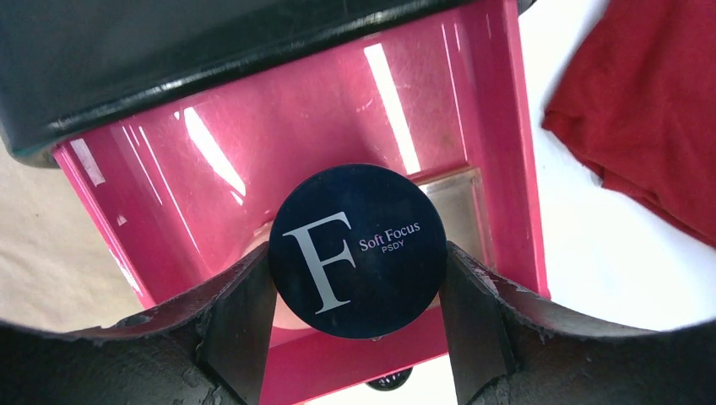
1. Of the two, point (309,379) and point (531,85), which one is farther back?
point (531,85)
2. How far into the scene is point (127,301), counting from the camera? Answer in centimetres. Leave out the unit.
27.4
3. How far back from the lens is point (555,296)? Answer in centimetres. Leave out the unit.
31.3
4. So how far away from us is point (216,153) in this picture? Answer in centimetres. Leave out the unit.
16.2
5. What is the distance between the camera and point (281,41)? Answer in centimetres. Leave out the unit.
10.6
